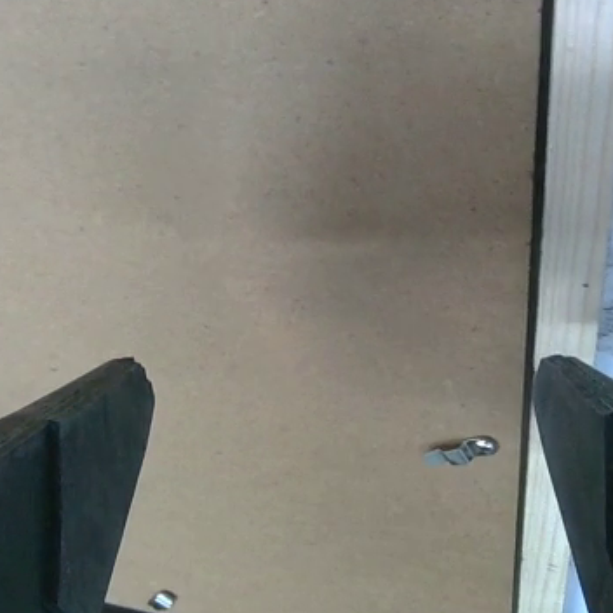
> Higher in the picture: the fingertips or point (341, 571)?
the fingertips
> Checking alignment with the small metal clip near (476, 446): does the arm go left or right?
right
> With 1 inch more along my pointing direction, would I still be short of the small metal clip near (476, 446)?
no
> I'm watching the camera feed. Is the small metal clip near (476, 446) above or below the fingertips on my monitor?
below
